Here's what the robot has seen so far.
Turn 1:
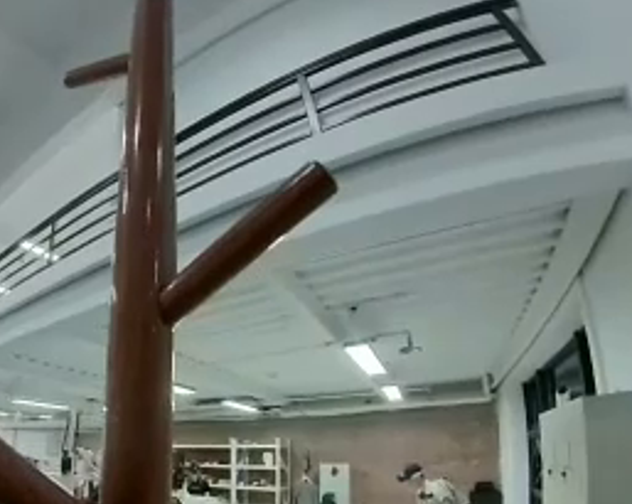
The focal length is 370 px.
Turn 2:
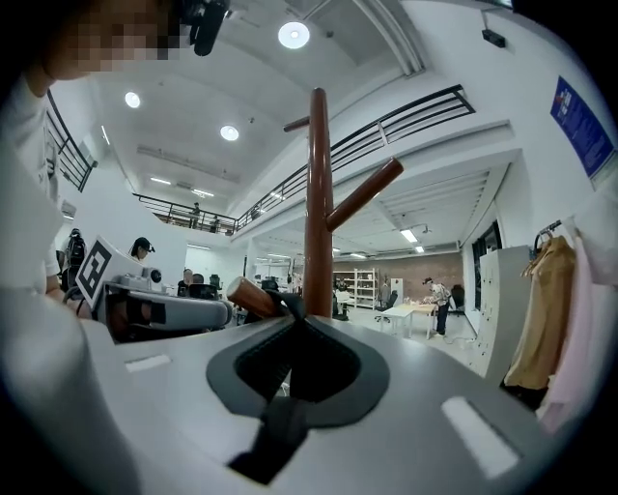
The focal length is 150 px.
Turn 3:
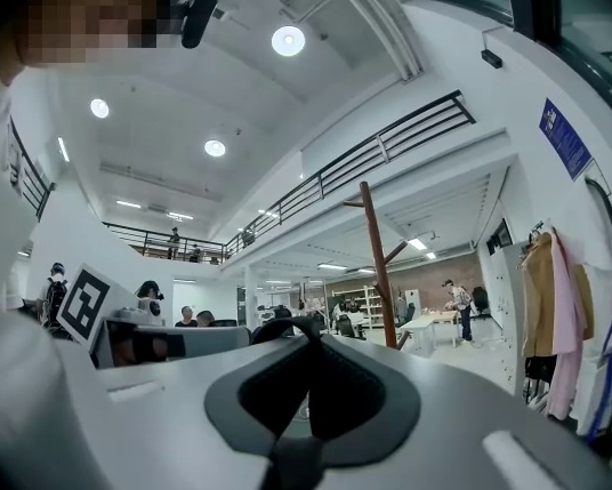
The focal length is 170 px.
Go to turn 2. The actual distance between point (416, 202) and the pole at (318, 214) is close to 302 cm.
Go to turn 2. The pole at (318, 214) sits 15 cm from the camera.
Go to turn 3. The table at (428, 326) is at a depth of 297 cm.
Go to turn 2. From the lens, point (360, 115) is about 222 cm away.
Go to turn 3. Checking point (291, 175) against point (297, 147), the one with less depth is point (297, 147).
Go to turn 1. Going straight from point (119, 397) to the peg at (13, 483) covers 6 cm.
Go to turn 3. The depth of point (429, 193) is 174 cm.
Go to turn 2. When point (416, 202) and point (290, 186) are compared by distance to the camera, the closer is point (416, 202).
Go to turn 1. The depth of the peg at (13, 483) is 7 cm.
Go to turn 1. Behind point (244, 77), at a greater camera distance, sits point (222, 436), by 242 cm.
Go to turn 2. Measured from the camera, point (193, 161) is 519 cm away.
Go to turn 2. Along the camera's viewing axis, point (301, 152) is 407 cm out.
